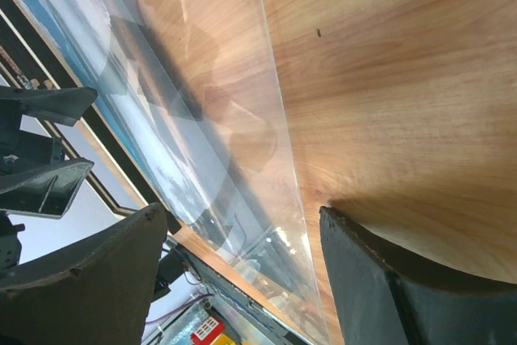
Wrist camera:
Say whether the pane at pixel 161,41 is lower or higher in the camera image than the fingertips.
The pane at pixel 161,41 is higher in the camera image.
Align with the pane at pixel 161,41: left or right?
left
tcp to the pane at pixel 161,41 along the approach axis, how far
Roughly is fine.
About 0.07 m along the axis.
